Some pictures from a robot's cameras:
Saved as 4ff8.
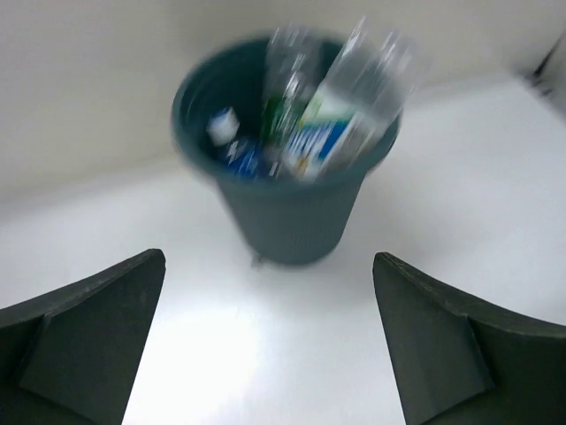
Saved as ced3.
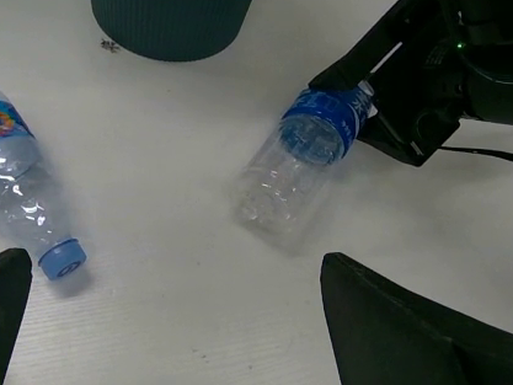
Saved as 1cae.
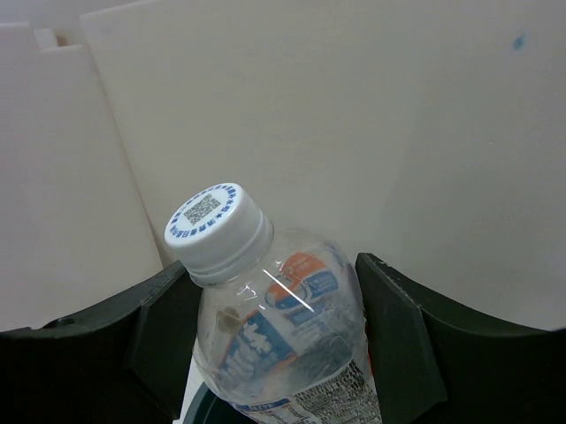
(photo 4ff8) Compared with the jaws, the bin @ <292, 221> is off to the right.
